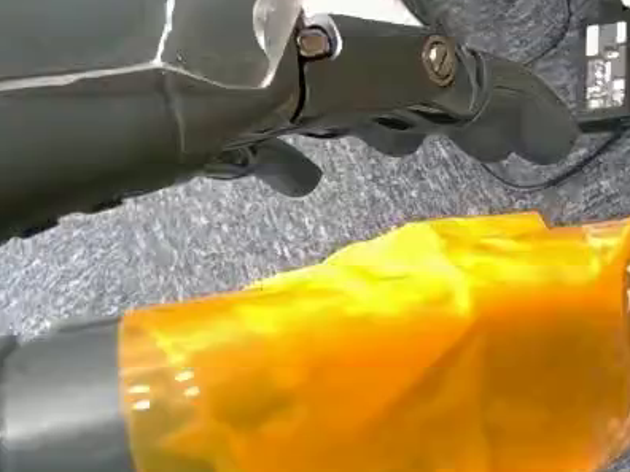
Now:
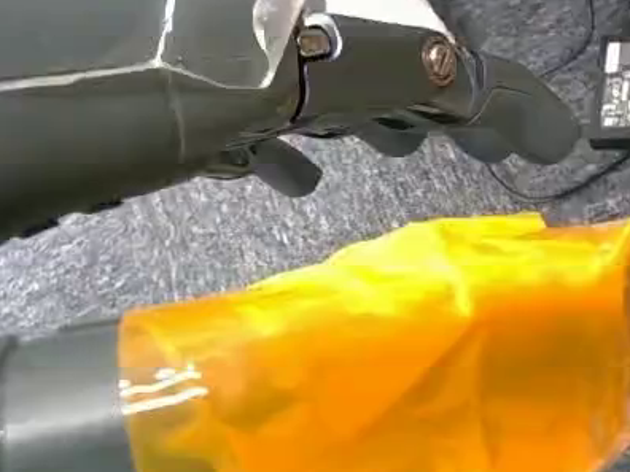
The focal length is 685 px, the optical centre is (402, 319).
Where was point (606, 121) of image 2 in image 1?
[592, 103]
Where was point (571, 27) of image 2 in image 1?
[549, 15]
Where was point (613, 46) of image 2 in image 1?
[592, 29]
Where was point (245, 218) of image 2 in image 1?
[246, 236]
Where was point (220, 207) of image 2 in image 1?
[220, 228]
